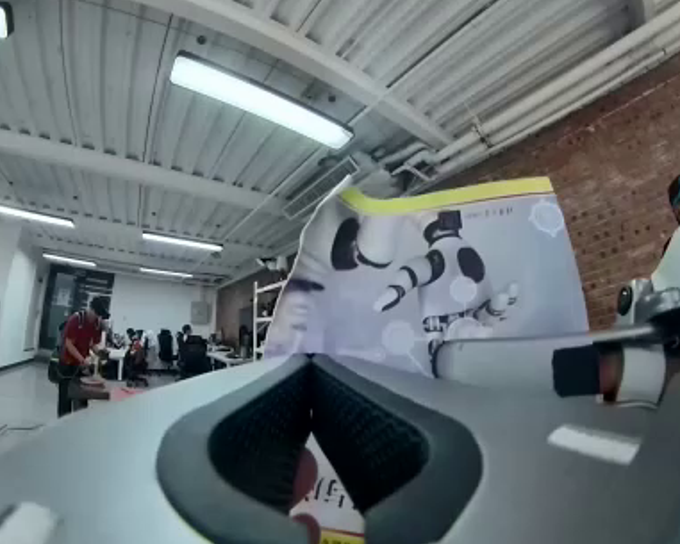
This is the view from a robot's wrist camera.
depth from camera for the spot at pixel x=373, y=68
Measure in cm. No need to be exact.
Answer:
157
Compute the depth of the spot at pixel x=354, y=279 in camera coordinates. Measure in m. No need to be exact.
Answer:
0.15
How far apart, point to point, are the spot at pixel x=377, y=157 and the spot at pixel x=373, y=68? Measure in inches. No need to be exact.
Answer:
39
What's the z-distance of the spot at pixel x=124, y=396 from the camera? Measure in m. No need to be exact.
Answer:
1.30
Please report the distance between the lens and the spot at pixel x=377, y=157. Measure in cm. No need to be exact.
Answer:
250
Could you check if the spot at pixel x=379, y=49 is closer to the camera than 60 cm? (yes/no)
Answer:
No.
